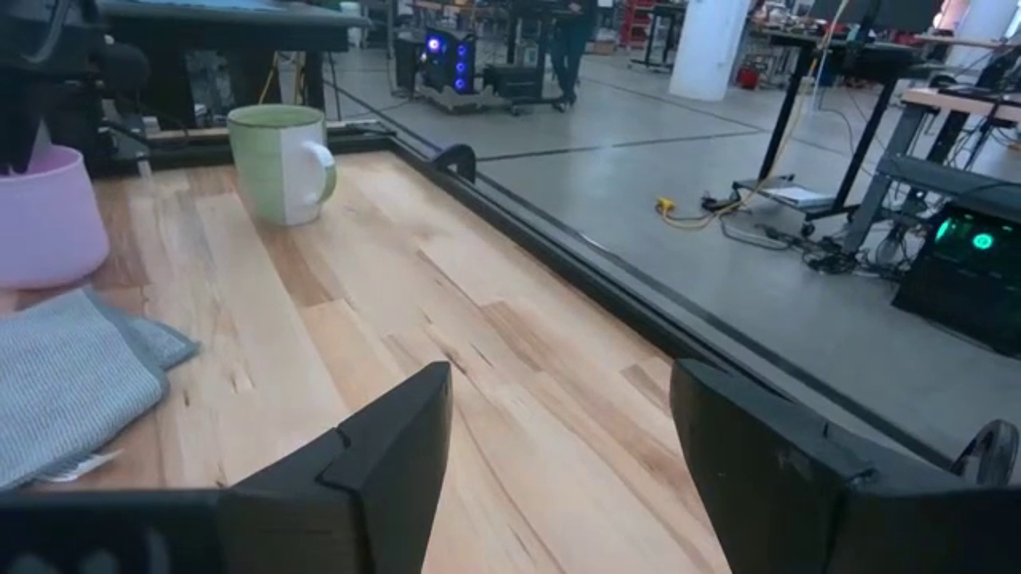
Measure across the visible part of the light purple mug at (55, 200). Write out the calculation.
True size ≈ 11.5 cm
Edge pixels: (55, 147), (55, 286)
Size in the image = 286 − 147 = 139 px
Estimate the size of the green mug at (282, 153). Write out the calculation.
True size ≈ 11.8 cm
Edge pixels: (272, 105), (298, 224)
Size in the image = √((298 − 272)² + (224 − 105)²) = 122 px
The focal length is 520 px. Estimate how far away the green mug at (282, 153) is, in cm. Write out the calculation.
Depth = focal length × true size / size in the image = 520 × 11.8 / 122 = 50.3 cm
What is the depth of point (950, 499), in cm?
4.6
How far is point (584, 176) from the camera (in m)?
3.53
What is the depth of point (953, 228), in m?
2.12
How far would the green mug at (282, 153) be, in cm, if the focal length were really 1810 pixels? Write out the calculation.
Depth = focal length × true size / size in the image = 1810 × 11.8 / 122 = 175.1 cm
